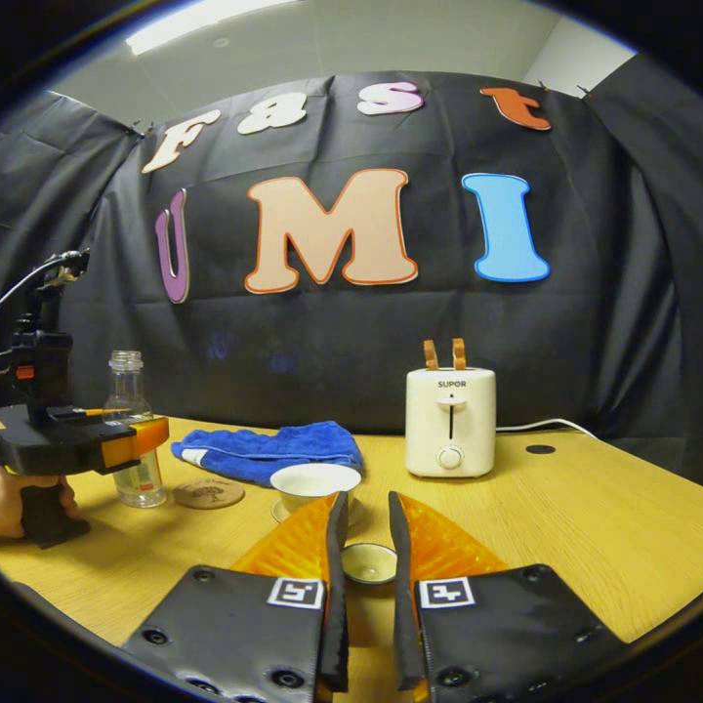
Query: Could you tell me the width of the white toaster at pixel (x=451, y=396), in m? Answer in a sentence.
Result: Side to side, the width of the white toaster at pixel (x=451, y=396) is about 0.126 meters.
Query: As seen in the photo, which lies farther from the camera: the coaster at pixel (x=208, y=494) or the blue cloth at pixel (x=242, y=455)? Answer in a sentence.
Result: Between the coaster at pixel (x=208, y=494) and the blue cloth at pixel (x=242, y=455), the one lying at greater depth is the blue cloth.
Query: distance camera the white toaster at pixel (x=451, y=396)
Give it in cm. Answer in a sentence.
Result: From the viewpoint of this photo, the white toaster at pixel (x=451, y=396) is 39.9 centimeters away.
